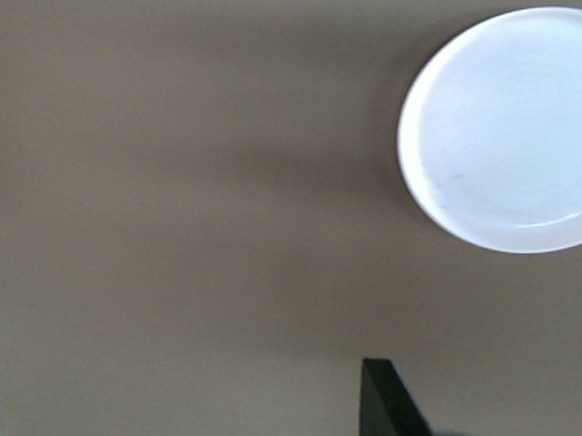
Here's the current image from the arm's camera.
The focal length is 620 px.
Question: Does the pink plate located at (537,130) lie closer than 0.91 m to the tips of the claw?
Answer: Yes

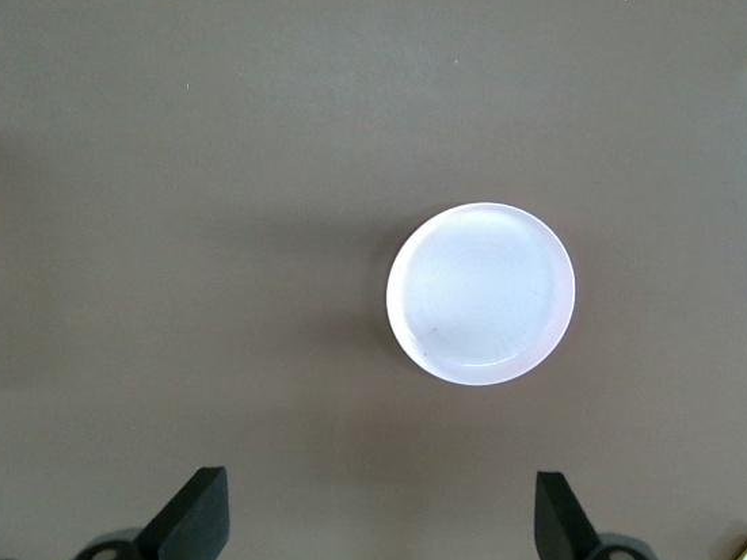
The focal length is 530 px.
Question: Does the pink plate located at (481,293) lie closer than 0.86 m to the tips of the claw?
Answer: Yes

